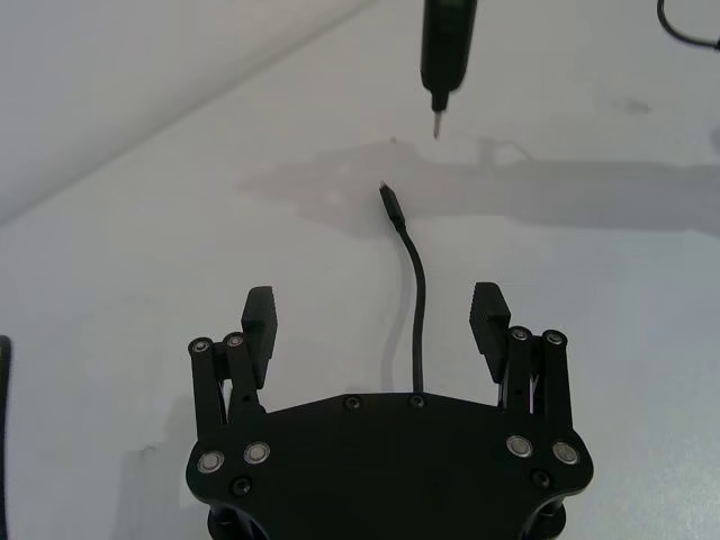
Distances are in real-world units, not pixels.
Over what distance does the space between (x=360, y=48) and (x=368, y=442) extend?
0.461m

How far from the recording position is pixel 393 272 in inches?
11.27

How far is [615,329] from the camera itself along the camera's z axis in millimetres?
236

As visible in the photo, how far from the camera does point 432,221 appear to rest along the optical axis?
1.003ft

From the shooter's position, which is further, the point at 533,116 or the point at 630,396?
the point at 533,116

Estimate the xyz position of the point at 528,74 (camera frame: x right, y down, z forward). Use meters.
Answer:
(0.149, -0.174, 0.387)

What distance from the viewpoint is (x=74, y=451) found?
0.803 ft

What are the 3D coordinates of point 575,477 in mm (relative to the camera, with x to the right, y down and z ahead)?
(47, 44, 94)

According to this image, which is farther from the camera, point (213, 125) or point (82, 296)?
point (213, 125)

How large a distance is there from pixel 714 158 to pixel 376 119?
249 millimetres

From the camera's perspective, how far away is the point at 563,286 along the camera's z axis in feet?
0.844

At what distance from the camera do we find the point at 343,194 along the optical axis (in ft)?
1.105

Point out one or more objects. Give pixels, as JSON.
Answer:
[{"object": "data cable", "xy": [420, 316]}]

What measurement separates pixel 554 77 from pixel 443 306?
0.830 ft

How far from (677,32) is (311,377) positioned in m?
0.438

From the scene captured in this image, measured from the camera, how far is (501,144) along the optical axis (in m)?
0.339

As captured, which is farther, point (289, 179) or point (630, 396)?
point (289, 179)

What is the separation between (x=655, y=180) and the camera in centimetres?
29.3
